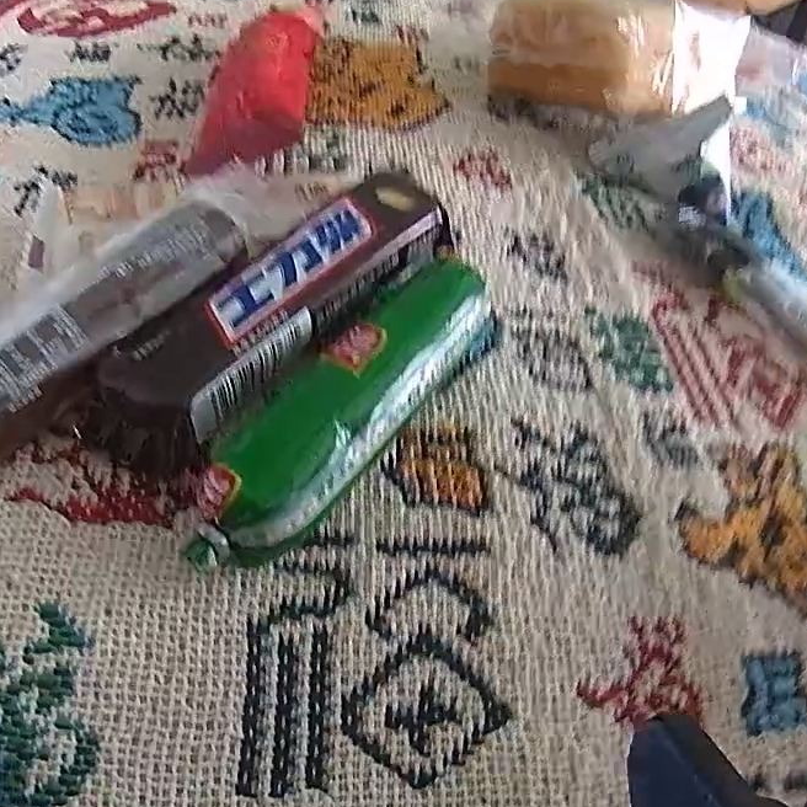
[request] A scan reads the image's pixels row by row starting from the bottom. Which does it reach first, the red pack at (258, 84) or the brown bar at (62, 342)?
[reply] the brown bar
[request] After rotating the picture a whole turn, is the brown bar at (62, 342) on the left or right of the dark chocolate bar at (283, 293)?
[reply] left
